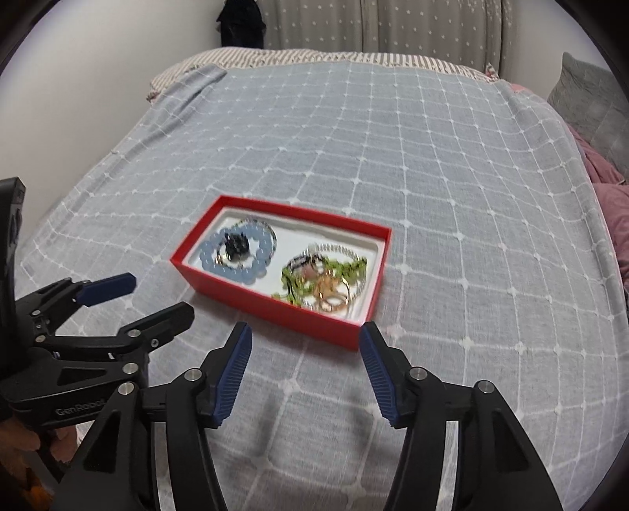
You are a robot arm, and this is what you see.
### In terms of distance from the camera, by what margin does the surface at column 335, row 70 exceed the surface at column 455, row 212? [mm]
Close to 321 millimeters.

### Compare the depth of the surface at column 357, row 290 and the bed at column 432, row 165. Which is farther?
It's the bed at column 432, row 165.

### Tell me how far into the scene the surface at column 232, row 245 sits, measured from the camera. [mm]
Estimated at 213 millimeters.

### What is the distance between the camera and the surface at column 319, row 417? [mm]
I'd say 159 millimeters.

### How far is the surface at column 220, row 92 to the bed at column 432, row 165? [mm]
Best guess: 773 millimeters.

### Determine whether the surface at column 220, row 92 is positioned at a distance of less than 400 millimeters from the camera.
No.

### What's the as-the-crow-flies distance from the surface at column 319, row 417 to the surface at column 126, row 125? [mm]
Somewhere around 1199 millimeters.

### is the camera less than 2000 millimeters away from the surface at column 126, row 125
Yes.

